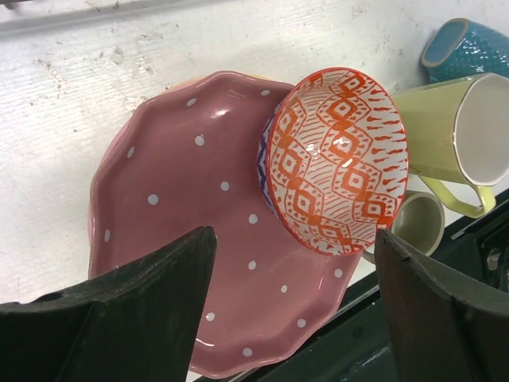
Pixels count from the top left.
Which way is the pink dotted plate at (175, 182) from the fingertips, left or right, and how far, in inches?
Maybe 3.0 in left.
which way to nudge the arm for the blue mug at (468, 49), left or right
Should be right.
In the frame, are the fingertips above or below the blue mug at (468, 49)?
The fingertips appear below the blue mug at (468, 49) in the frame.
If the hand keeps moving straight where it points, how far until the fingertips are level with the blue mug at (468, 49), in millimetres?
Still 213 mm.
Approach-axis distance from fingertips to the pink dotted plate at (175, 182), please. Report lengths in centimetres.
About 5.7 cm.
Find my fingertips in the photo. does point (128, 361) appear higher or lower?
Point (128, 361) is lower in the photo.
